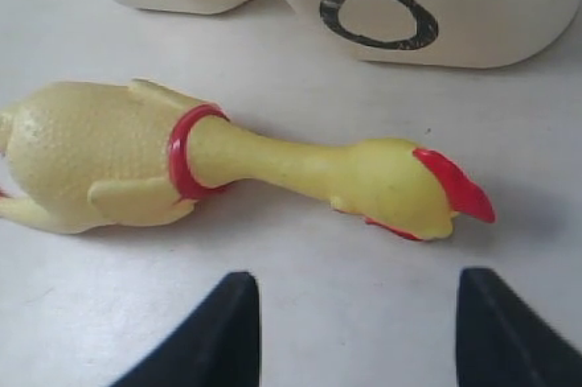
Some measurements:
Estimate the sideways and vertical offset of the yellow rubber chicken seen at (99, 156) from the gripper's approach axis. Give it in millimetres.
133 mm to the left / 55 mm down.
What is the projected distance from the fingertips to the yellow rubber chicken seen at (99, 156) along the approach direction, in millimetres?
221 mm.
